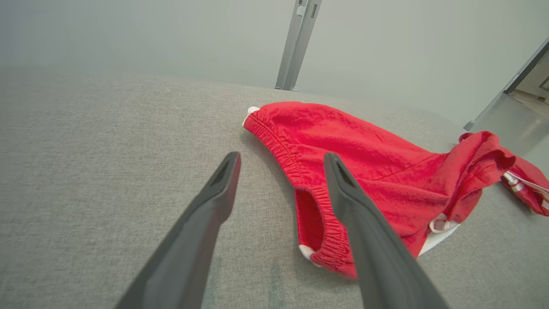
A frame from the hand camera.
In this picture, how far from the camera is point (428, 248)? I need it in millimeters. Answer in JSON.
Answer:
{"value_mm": 207}
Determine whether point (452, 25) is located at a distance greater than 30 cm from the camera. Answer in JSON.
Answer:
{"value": true}
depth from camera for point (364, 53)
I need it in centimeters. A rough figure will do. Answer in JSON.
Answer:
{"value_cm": 71}
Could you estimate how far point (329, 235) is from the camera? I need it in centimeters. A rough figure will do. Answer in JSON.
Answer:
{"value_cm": 14}
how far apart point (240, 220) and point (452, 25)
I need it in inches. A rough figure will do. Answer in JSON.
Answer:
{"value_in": 38}
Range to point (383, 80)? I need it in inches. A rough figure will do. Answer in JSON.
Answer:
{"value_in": 31}
